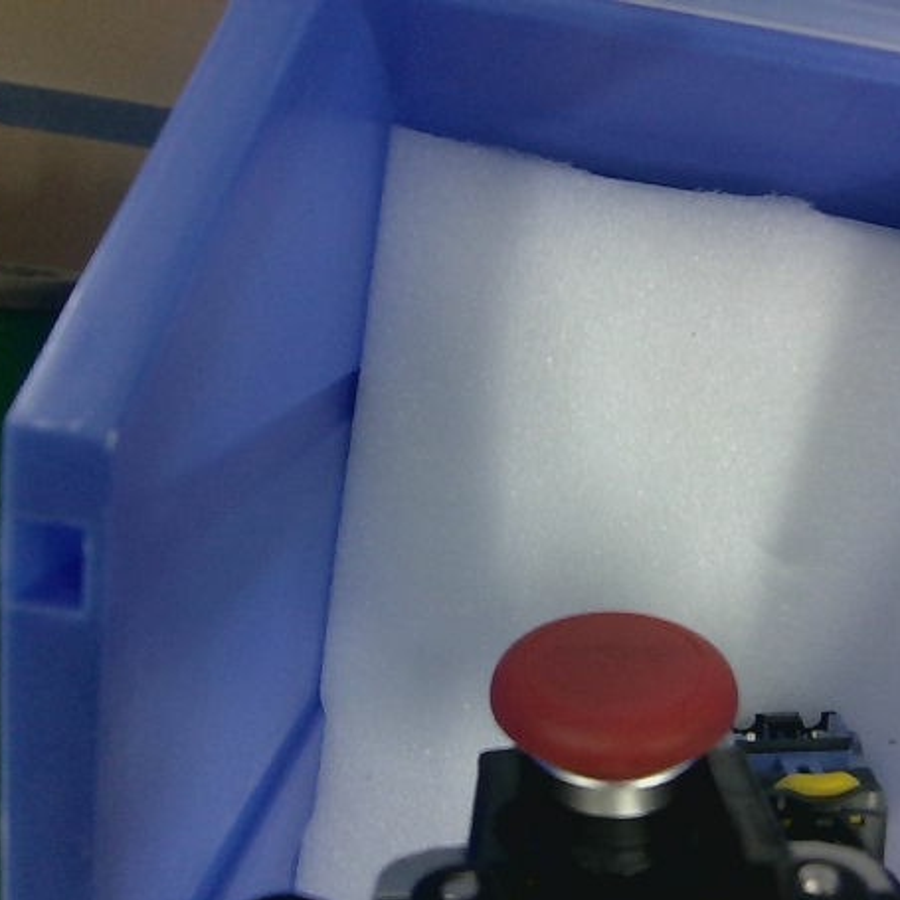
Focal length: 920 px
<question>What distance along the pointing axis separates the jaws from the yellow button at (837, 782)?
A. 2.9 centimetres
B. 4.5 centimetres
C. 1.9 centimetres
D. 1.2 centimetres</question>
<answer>A. 2.9 centimetres</answer>
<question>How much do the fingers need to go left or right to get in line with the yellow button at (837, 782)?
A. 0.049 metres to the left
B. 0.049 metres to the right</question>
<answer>B. 0.049 metres to the right</answer>
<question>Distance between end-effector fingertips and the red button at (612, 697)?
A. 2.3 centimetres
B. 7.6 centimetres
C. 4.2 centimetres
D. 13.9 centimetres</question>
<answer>A. 2.3 centimetres</answer>
